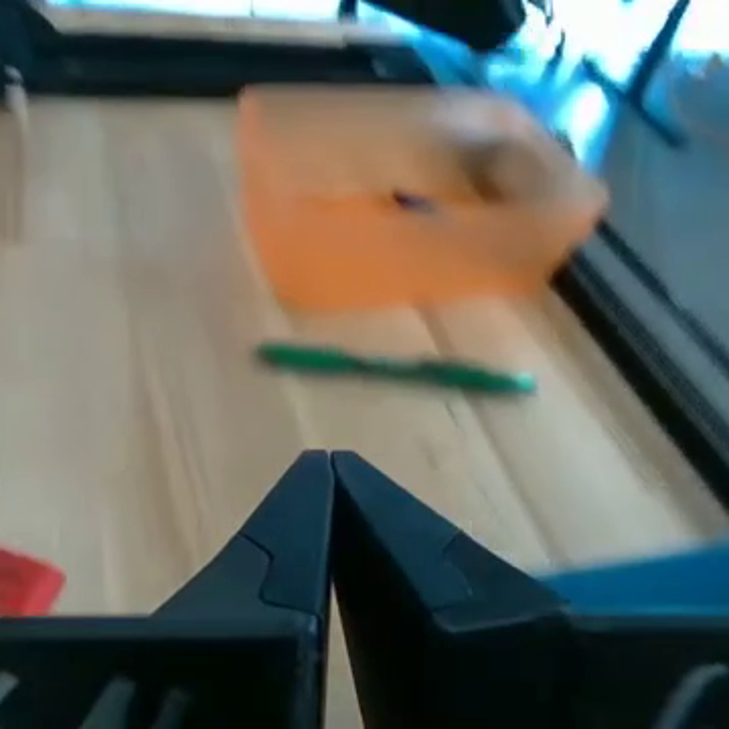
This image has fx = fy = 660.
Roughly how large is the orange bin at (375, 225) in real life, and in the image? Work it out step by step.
Real size ~ 19.6 cm
Opposite edges: (244, 197), (606, 197)
Size in the image = 606 - 244 = 362 px
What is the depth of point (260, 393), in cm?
30.5
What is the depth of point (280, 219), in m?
0.32
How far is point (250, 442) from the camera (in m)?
0.28
